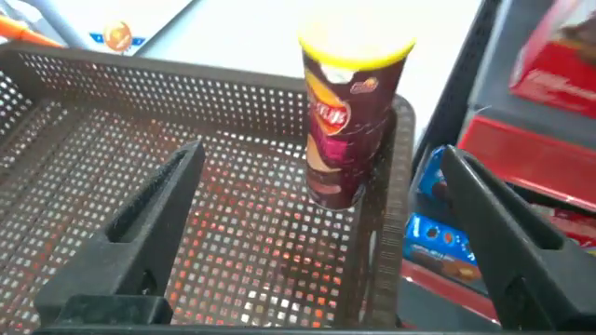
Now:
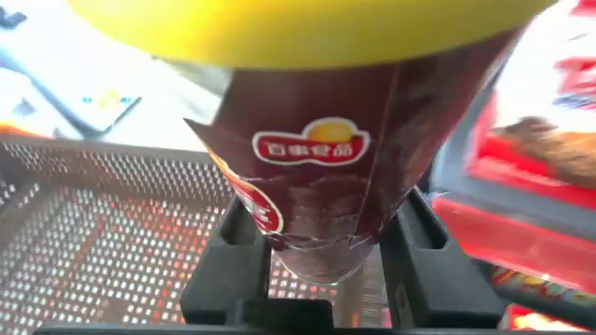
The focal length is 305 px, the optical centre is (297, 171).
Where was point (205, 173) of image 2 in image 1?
[226, 92]
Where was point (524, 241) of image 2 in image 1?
[566, 164]
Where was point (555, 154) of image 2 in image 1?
out of view
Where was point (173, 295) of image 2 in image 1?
hidden
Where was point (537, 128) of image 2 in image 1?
out of view
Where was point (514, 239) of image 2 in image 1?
[555, 162]
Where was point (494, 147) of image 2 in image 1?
[552, 55]
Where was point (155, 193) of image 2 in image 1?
[172, 113]
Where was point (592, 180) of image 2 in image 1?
out of view
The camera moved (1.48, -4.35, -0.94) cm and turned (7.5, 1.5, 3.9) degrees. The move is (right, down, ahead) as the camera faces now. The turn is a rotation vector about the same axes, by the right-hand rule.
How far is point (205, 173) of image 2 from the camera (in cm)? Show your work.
Same point in image 1: (226, 92)
Lens distortion: small
Without the rotation = (226, 92) rotated by (-7.5, -1.5, -3.9) degrees = (216, 138)
Shift in y = 138 - 173 = -35 px
Pixels from centre = 138 - 171 = -33 px
Depth = (focal length * move down - pixels from centre * move ahead) / shift = (305 * (-4.35) - (-33) * (-0.94)) / (-35) = (-1326.75 - 31.02) / (-35) = -1357.77 / (-35) = 38.8 cm
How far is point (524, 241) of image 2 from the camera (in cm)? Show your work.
Same point in image 1: (566, 164)
Lens distortion: small
Without the rotation = (566, 164) rotated by (-7.5, -1.5, -3.9) degrees = (553, 186)
Shift in y = 186 - 241 = -55 px
Pixels from centre = 186 - 171 = 15 px
Depth = (focal length * move down - pixels from centre * move ahead) / shift = (305 * (-4.35) - 15 * (-0.94)) / (-55) = (-1326.75 - (-14.1)) / (-55) = -1312.65 / (-55) = 23.9 cm
